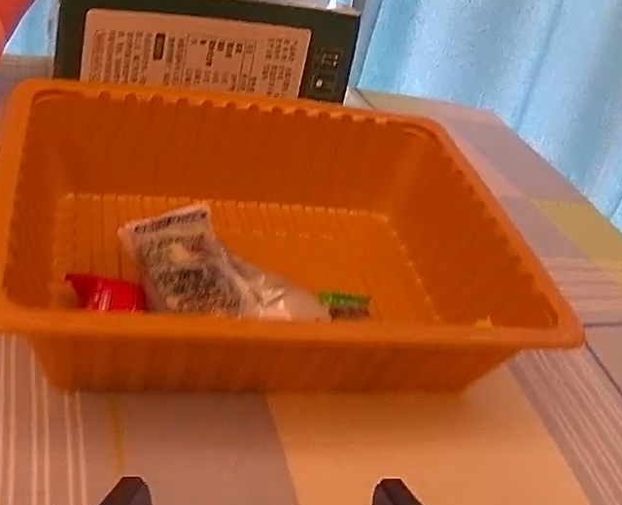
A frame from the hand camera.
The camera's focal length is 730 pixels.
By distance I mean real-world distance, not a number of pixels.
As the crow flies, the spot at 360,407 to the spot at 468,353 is 6 centimetres.
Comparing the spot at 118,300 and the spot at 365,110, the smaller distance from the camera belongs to the spot at 118,300.
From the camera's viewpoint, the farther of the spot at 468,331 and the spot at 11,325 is the spot at 468,331.
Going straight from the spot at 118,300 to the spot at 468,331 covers 16 centimetres.
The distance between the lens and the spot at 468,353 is 33 centimetres.
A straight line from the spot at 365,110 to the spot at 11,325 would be 29 centimetres long.
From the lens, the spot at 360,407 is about 35 centimetres away.
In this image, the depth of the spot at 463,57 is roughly 85 centimetres.
